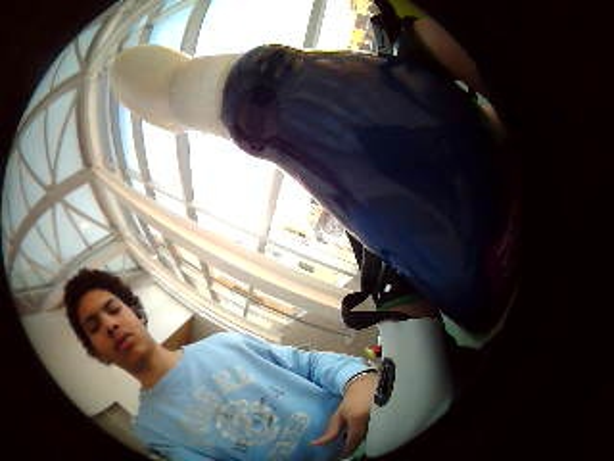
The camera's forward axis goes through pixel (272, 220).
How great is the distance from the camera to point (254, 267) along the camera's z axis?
1381 millimetres

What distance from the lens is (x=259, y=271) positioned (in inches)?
53.18

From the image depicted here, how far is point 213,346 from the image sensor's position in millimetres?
288

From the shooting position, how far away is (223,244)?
1507 mm

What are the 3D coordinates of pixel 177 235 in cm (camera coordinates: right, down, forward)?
(-106.8, 16.8, 149.3)

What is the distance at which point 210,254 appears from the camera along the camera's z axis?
1.404 m

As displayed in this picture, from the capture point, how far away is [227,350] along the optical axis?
0.912 ft

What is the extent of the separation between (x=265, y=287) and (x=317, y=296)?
48.8 centimetres

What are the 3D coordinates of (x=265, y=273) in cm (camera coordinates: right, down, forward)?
(-6.2, 50.3, 135.4)

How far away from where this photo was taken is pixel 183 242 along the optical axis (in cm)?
150.2

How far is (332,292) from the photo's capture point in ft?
4.254

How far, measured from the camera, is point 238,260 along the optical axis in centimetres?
141.0

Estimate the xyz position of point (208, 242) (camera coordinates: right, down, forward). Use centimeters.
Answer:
(-68.2, 24.0, 149.6)
